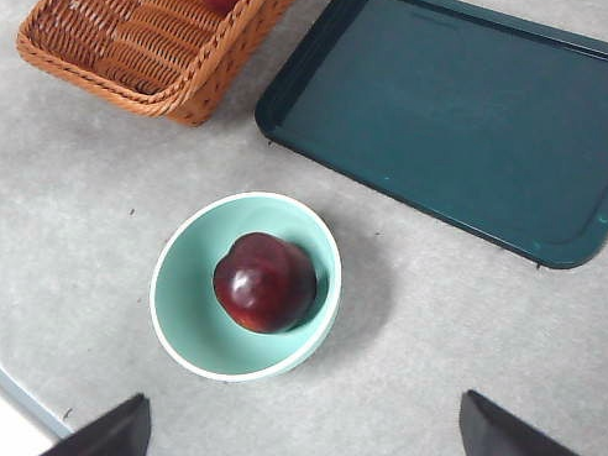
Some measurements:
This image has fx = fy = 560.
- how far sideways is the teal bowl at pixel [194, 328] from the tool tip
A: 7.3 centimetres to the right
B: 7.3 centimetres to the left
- B
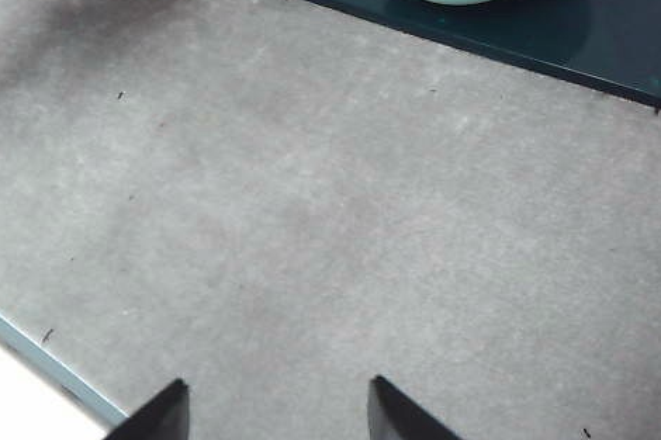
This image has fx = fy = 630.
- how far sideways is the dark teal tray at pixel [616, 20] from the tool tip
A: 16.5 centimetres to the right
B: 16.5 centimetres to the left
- A
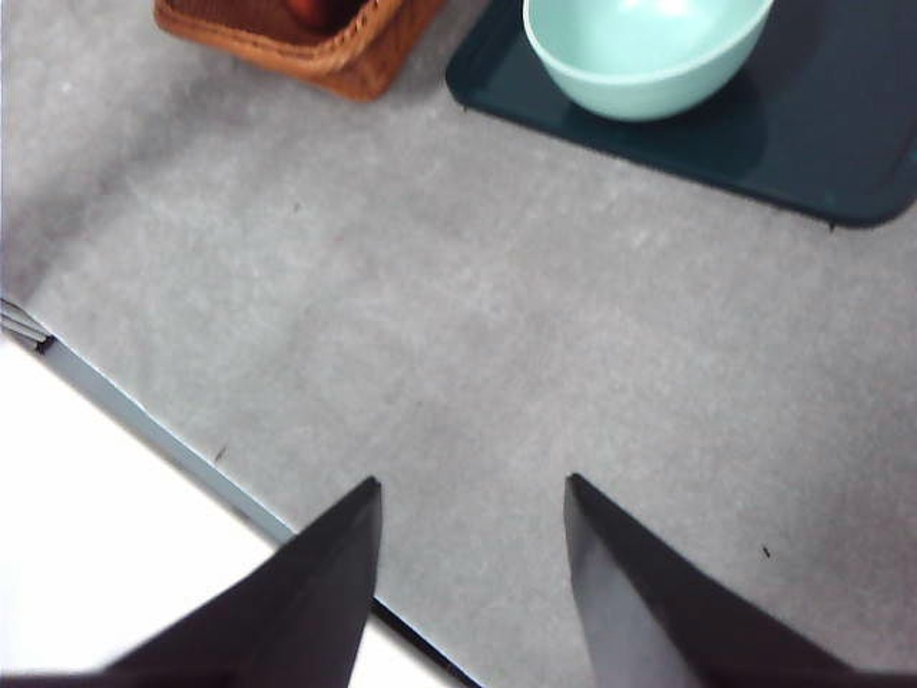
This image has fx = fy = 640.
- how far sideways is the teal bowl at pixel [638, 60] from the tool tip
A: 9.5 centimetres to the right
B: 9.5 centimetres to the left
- A
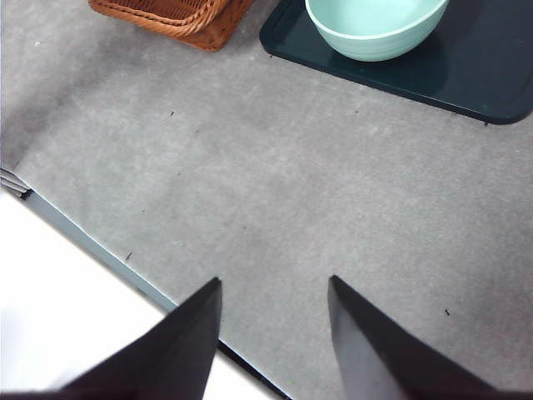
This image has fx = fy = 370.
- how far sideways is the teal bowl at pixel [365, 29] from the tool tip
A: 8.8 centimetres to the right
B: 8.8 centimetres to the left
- A
